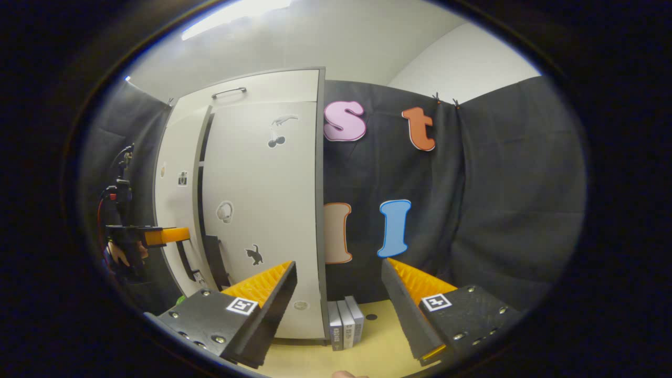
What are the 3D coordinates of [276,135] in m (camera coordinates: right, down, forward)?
(-0.134, -0.143, 0.336)

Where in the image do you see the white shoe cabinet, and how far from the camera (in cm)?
(273, 86), 34.3 cm

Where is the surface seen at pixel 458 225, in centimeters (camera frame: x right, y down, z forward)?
(69.0, 21.1, 76.0)

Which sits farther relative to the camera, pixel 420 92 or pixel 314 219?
pixel 420 92

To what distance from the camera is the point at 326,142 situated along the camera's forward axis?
665mm

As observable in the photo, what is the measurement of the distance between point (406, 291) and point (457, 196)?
904mm

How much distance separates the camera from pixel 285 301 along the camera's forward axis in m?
0.100

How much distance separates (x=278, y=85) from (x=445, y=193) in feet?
2.804

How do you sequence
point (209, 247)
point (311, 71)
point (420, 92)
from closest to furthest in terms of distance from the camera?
point (209, 247) → point (311, 71) → point (420, 92)

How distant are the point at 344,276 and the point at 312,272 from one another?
437mm

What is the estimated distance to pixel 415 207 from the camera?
0.719 m

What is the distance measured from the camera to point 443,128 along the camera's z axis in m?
0.721

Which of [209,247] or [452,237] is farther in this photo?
[452,237]

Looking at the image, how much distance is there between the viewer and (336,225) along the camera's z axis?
68.1 cm

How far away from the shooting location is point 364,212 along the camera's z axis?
0.694 m

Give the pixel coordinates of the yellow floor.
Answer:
(367, 352)

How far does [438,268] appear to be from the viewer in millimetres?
765

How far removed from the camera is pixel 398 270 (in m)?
0.118

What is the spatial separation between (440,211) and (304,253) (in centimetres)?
69.3
